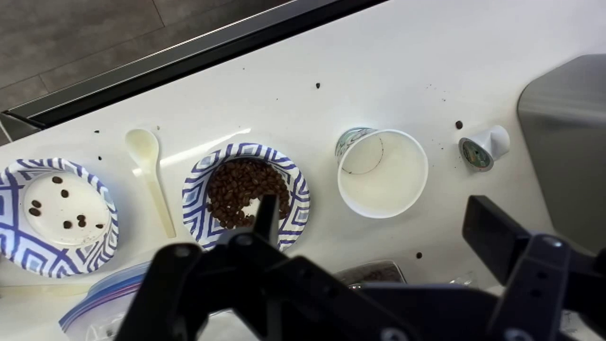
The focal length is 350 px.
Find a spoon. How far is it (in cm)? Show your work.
Position in the image: (154, 184)
Opposite edges: (137, 129), (172, 238)
Span in pixels = √((172 − 137)² + (238 − 129)²) = 114 px
True span ≈ 14.2 cm
Distance = focal length × true span ÷ span in pixels = 350 × 14.2 ÷ 114 = 43.6 cm
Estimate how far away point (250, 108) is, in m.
0.414
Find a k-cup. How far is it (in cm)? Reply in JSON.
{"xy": [485, 145], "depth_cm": 40.7}
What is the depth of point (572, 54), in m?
0.421
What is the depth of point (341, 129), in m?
0.428
